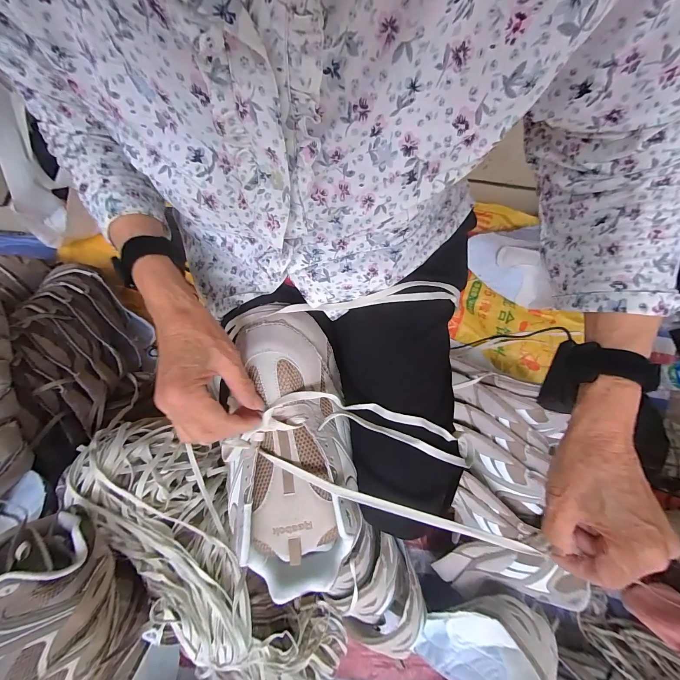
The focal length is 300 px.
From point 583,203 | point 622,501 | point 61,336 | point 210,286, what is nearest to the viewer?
point 622,501

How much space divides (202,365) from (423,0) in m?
0.266

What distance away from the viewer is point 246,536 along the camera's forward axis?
0.280 metres

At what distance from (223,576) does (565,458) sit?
0.513m

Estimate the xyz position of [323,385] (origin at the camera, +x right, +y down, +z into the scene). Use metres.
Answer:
(-0.019, 0.051, 0.344)

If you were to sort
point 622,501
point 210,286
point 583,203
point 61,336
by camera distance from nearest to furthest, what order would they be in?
point 622,501, point 583,203, point 210,286, point 61,336

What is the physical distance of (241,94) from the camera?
170 mm

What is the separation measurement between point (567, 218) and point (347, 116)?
235 mm

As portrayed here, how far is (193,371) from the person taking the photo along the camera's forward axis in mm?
254

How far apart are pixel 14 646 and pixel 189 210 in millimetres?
486

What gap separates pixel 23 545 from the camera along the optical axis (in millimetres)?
366

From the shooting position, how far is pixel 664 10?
15.2 centimetres

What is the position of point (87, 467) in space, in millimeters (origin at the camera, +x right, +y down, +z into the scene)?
(-351, 178, 422)

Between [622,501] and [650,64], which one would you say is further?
[622,501]

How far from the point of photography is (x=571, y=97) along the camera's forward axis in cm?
19.8

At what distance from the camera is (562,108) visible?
205 millimetres

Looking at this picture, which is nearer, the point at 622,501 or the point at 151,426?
the point at 622,501

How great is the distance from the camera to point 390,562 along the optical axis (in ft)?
1.802

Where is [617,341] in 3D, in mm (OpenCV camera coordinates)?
(215, 1, 236)

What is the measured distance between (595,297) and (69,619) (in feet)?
2.064

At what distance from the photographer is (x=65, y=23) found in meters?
0.178

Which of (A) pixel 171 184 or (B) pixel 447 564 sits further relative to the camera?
(B) pixel 447 564
